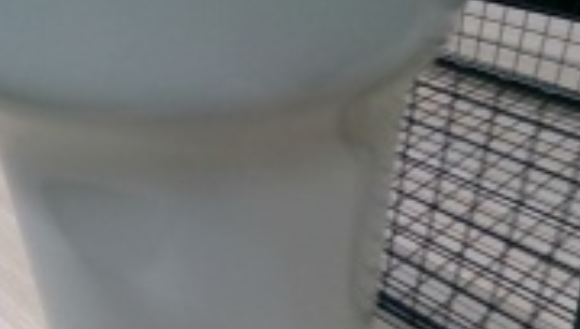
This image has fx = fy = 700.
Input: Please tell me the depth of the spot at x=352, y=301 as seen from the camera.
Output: 14.7 cm from the camera.
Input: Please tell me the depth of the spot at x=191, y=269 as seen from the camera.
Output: 12.1 cm from the camera.
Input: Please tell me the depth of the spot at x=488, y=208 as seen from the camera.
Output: 32.9 cm from the camera.
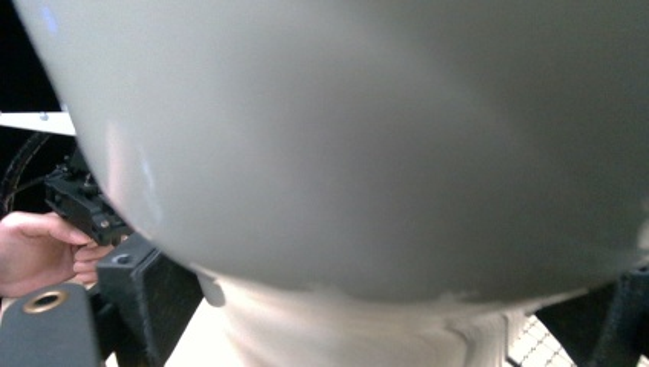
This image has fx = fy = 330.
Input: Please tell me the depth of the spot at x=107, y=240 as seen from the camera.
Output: 27.2 cm from the camera.
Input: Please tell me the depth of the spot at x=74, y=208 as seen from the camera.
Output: 28.0 cm from the camera.
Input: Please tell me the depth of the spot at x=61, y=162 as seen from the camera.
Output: 29.0 cm from the camera.
